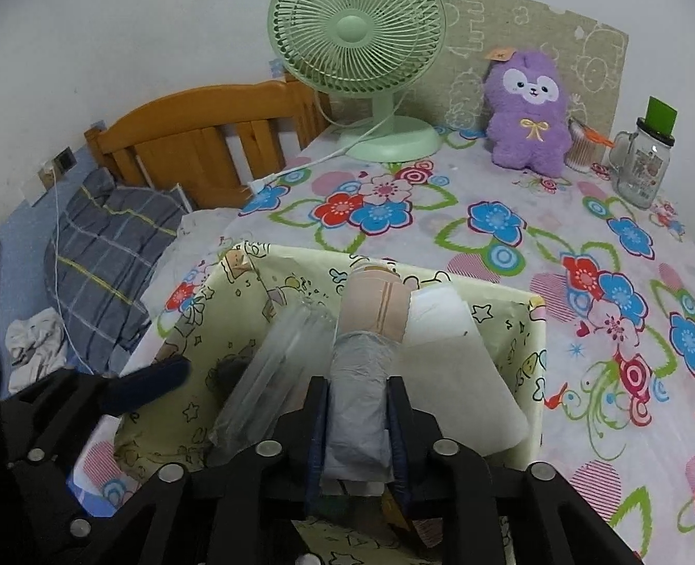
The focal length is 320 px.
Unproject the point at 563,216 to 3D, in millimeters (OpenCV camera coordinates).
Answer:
(278, -92, 342)

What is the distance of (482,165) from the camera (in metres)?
0.437

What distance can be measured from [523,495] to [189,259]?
54.0 centimetres

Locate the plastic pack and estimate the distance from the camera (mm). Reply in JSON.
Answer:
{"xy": [279, 361], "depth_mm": 176}

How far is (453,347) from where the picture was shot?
0.140 meters

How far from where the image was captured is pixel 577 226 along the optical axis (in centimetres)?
32.8

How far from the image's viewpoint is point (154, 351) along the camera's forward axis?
27.2 cm

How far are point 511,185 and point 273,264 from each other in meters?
0.356

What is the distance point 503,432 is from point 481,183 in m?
0.374

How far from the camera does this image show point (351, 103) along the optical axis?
22.85 inches

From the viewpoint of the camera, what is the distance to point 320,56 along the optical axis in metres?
0.325

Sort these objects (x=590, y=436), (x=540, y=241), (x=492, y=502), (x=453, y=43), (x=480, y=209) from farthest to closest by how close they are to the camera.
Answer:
(x=453, y=43)
(x=480, y=209)
(x=540, y=241)
(x=590, y=436)
(x=492, y=502)

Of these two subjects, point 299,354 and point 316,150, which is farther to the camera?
point 316,150

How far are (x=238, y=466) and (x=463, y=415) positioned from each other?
0.088 meters

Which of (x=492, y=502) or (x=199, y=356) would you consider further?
(x=199, y=356)

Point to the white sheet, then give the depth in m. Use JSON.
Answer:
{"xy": [456, 361], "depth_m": 0.134}

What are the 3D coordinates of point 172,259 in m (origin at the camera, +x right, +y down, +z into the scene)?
(-0.313, -0.045, 0.512)

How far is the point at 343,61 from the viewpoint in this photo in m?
0.323

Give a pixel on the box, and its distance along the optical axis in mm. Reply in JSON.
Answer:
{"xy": [529, 345], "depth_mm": 139}

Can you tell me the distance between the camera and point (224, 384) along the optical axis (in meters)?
0.187

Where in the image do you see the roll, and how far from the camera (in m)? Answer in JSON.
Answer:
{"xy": [363, 366], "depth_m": 0.112}
